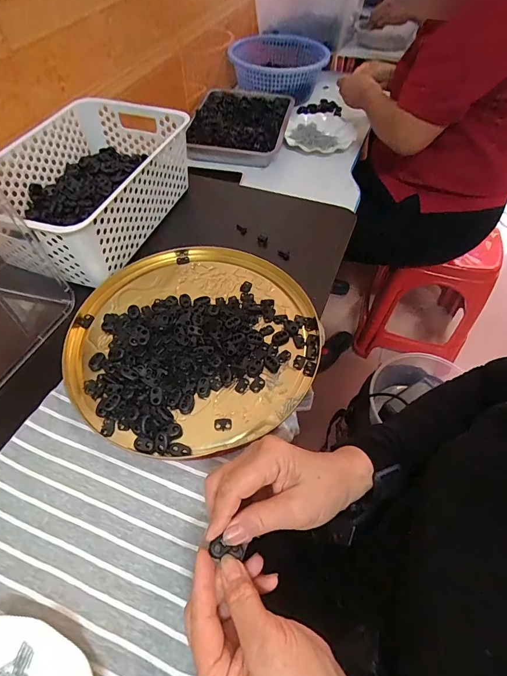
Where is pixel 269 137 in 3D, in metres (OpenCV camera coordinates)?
(0.038, -0.478, 0.894)

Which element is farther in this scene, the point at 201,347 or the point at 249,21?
the point at 249,21

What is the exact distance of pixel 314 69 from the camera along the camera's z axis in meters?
1.19

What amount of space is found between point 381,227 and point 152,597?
2.984 ft

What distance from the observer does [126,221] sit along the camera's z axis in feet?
1.64

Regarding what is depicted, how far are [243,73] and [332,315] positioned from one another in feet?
2.87

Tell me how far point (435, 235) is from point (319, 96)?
0.55m

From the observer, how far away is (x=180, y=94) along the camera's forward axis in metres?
0.97

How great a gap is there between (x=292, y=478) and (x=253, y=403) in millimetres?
129

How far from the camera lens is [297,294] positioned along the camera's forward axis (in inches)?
19.36

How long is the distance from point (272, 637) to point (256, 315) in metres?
0.33

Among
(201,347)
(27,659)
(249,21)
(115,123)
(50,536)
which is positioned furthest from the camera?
(249,21)

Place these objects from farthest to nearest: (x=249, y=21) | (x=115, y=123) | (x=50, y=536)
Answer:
(x=249, y=21) > (x=115, y=123) > (x=50, y=536)

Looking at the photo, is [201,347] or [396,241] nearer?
[201,347]

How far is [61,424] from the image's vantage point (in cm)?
38.9

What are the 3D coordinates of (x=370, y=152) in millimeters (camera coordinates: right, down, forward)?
(266, -422, 856)

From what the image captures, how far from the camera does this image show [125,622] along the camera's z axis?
0.29 metres

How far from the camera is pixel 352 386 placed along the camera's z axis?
1251 mm

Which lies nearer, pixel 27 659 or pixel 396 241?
pixel 27 659

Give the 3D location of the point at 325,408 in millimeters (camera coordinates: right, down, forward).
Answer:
(238, 234, 1223)

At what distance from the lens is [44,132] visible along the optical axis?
0.57 metres

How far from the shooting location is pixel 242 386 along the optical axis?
413 mm

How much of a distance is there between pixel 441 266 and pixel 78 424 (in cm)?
97.6
